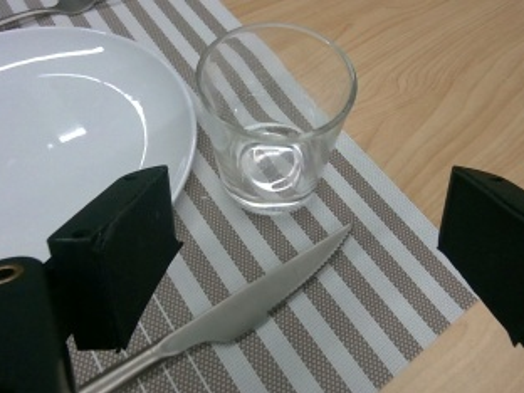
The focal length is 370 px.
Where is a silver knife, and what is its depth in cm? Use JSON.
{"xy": [241, 313], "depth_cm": 19.4}
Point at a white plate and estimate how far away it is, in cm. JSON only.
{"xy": [62, 111], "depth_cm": 24.8}
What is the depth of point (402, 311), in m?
0.206
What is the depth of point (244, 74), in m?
0.192
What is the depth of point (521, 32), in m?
0.333
